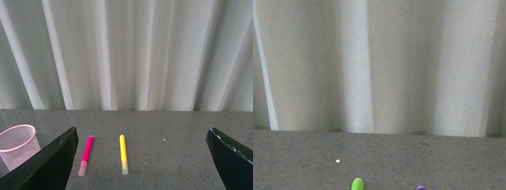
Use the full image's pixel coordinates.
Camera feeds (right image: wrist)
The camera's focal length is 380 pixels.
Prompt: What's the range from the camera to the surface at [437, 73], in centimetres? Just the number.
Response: 62.1

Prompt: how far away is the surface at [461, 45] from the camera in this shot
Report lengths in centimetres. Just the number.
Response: 57.7

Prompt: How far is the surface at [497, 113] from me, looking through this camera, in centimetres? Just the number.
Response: 65.9

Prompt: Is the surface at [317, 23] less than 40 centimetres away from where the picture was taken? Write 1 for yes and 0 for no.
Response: 0

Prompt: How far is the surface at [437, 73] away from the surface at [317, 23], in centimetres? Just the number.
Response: 20.1

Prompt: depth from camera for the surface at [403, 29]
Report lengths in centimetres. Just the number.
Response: 57.9

